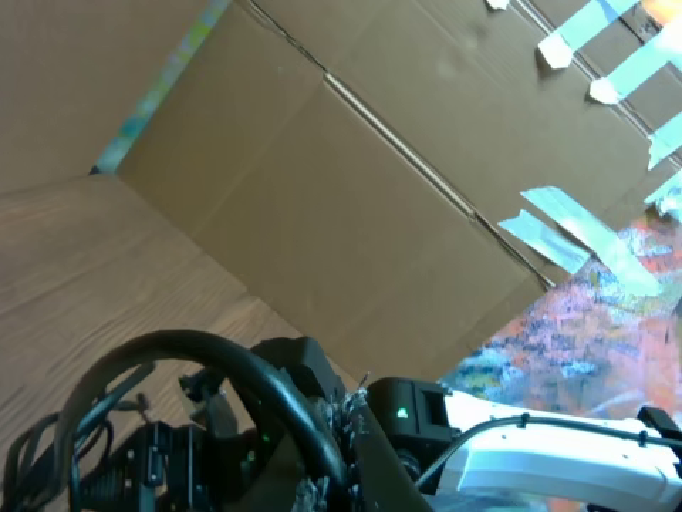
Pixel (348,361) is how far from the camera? It's about 1021 mm away.
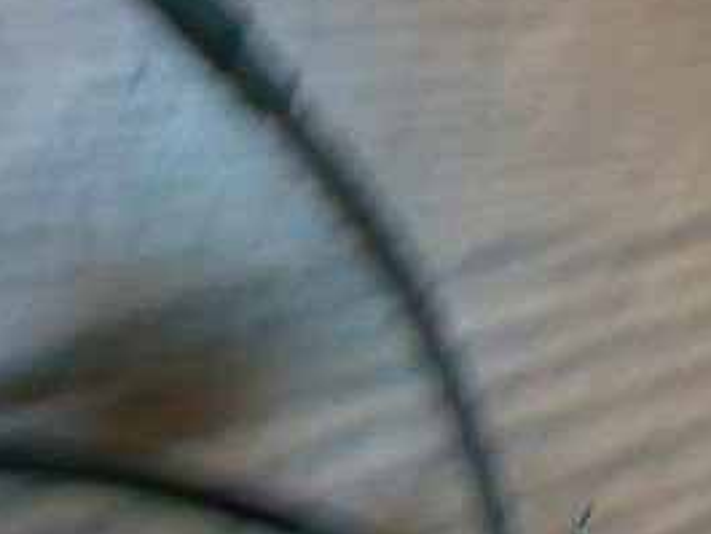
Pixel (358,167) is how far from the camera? It's about 146 mm away.
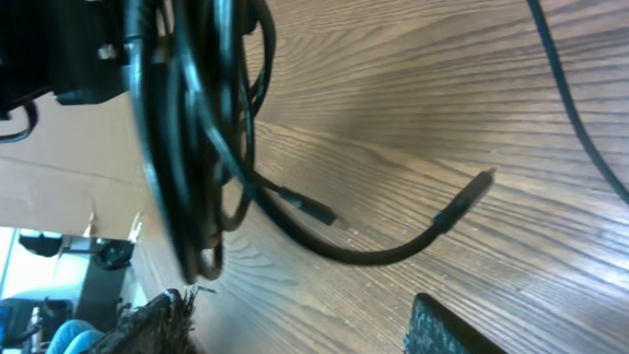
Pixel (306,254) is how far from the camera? It's about 379 mm away.
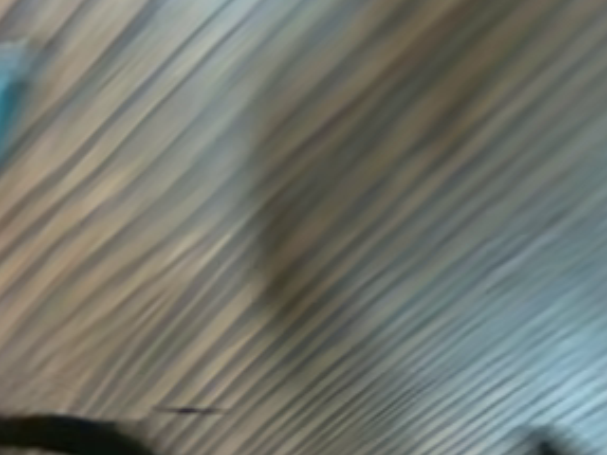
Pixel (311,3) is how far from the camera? It's about 120 mm away.
